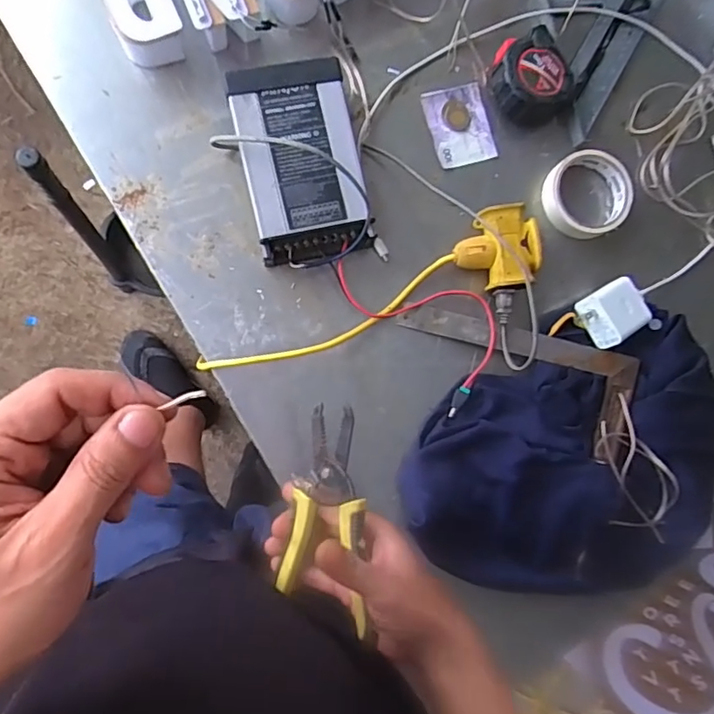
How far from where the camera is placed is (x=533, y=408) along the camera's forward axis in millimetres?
556

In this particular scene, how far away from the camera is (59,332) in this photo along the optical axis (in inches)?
49.14

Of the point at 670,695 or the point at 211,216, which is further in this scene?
the point at 670,695

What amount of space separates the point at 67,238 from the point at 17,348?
0.27 metres

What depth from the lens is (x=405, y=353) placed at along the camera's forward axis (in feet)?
1.89

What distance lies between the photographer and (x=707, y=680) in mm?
1118

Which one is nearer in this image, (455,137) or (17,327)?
(455,137)

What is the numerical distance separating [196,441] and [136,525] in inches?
16.88

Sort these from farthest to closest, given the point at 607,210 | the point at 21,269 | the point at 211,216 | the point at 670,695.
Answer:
the point at 21,269, the point at 670,695, the point at 607,210, the point at 211,216

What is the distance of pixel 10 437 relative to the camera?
20.2 centimetres

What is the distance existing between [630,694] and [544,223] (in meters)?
1.11

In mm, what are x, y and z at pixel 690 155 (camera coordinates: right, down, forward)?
(390, -235, 651)

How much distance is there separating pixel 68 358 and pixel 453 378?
100.2cm

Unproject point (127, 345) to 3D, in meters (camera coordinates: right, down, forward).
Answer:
(-0.512, -0.026, 1.243)

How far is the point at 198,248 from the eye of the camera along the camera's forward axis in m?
0.55

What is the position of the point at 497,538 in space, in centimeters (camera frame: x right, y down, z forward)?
(13.6, 17.6, 53.9)

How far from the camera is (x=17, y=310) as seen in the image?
1246mm

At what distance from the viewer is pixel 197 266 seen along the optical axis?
0.55 meters

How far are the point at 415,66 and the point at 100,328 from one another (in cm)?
94.5

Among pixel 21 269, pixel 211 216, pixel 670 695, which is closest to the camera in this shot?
pixel 211 216

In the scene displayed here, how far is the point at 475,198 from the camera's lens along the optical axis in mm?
599

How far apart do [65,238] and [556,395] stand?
1.14 metres

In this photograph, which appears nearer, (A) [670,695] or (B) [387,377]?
(B) [387,377]
